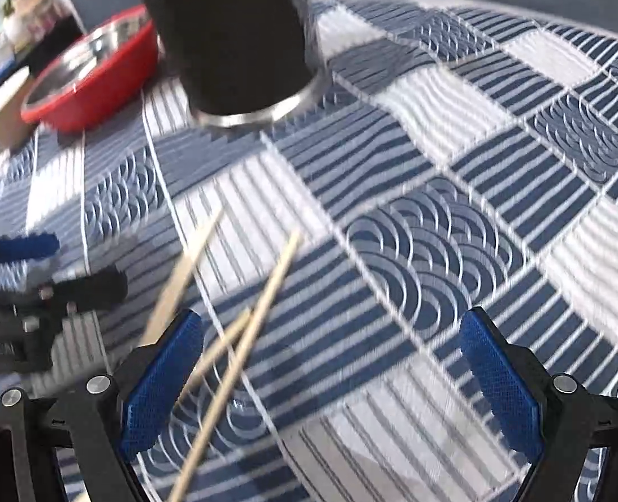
What's the range from the camera to the loose chopsticks seen at (241, 351)? Measure in millimetres.
Answer: around 156mm
Find the depth of the cup seen at (220, 6). Measure in millimetres.
Answer: around 149mm
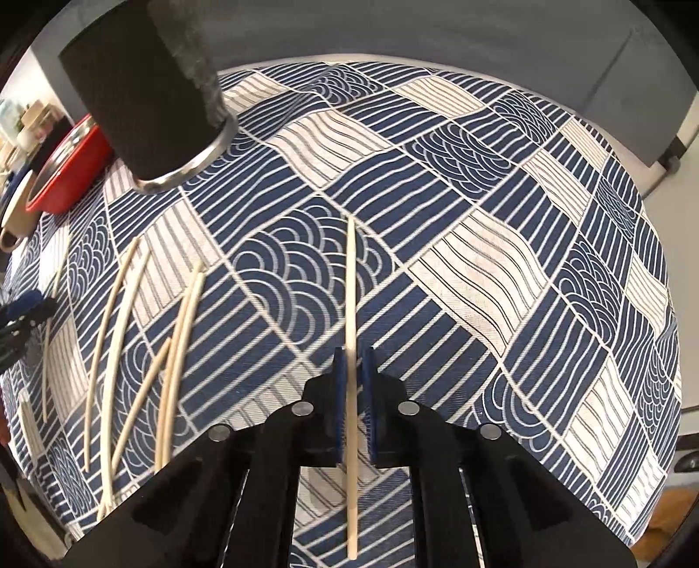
What's the range from the camera to the patterned tablecloth seen at (480, 244)? Measure in millimetres.
Answer: around 151mm
Find the depth of the point at (292, 142). Measure in millimetres.
Answer: around 183mm
